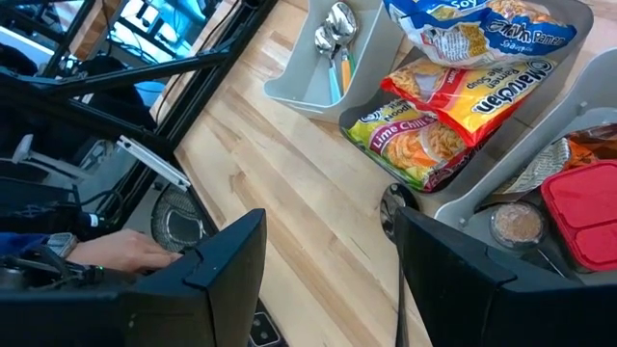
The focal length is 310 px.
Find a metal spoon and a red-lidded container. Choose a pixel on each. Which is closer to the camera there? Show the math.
Metal spoon: pixel (324, 40), depth: about 46.0 cm
Red-lidded container: pixel (579, 191), depth: about 20.8 cm
Comparison: 20.8 < 46.0
Closer: red-lidded container
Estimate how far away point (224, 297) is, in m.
0.067
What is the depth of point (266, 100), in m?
0.537
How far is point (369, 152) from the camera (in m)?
0.314
